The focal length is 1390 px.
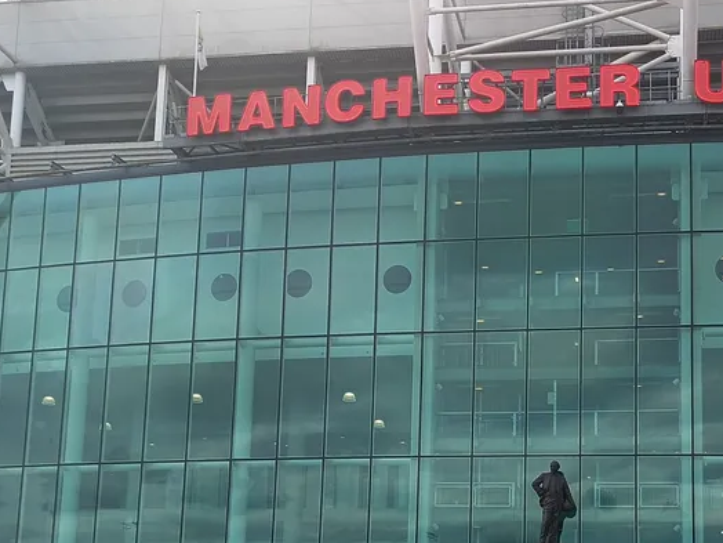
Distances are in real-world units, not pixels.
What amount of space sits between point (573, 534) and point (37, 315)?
1762 centimetres

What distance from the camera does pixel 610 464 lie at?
117 feet

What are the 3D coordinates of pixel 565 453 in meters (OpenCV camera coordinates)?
(5.37, 4.81, 36.14)

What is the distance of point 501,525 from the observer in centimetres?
3594

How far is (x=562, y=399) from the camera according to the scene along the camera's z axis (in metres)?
36.5

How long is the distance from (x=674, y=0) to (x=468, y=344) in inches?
499

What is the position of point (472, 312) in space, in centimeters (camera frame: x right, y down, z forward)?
(305, 113, 3791)

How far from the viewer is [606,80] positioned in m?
37.9

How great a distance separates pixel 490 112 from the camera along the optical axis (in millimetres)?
38353

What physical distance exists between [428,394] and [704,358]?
746 cm

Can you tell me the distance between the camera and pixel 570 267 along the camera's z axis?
124 ft

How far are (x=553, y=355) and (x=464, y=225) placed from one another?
4590 millimetres

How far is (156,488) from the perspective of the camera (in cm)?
3944

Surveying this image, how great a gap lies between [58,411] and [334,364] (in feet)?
28.4

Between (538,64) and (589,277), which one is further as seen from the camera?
(538,64)

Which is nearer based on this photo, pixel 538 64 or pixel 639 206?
pixel 639 206

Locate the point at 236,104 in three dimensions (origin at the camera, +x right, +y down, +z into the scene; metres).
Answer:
(-4.33, -5.83, 50.00)

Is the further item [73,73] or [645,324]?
[73,73]

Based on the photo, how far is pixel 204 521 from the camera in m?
38.7

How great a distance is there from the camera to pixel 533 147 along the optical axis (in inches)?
1535

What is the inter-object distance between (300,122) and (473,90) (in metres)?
5.04
